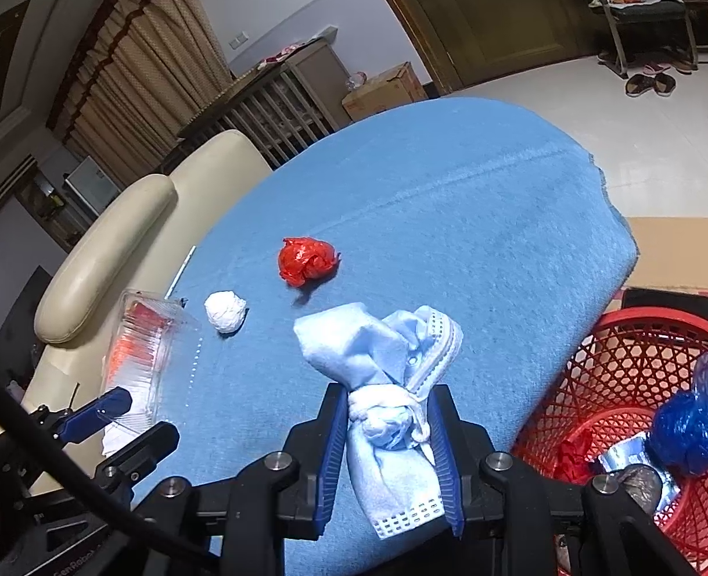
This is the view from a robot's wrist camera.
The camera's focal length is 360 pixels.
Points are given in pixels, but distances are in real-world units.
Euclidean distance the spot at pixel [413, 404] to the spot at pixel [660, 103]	1.972 m
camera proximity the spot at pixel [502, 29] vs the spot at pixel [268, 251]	The spot at pixel [268, 251]
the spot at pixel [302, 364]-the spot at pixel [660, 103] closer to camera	The spot at pixel [302, 364]
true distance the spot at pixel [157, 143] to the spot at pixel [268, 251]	3.552 m
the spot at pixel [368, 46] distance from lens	2.177 m
